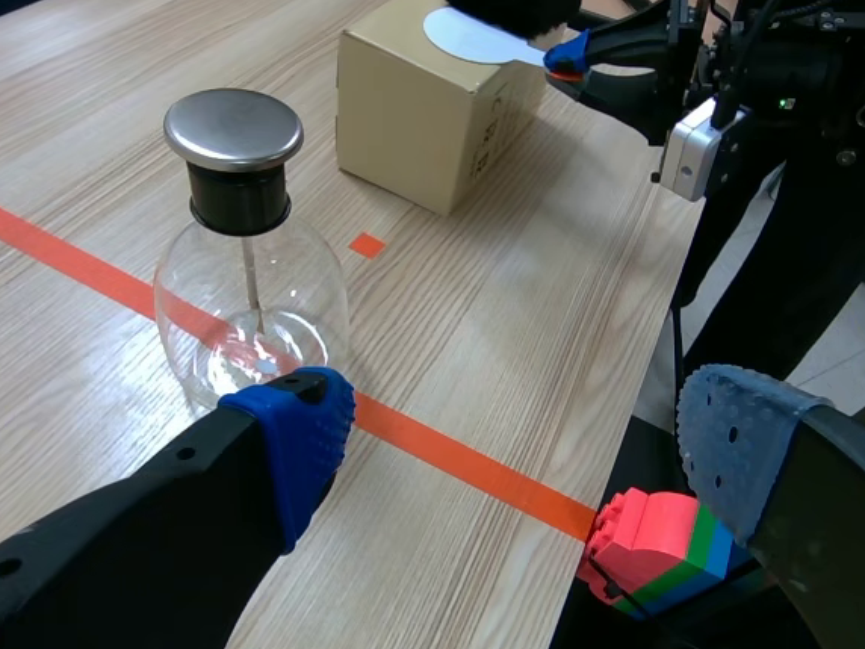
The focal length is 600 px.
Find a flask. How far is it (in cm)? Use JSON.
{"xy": [250, 295], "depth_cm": 26.3}
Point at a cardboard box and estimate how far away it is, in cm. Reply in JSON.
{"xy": [428, 118], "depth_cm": 38.6}
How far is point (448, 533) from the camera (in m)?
0.304
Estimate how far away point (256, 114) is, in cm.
22.6
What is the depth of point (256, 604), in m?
0.270
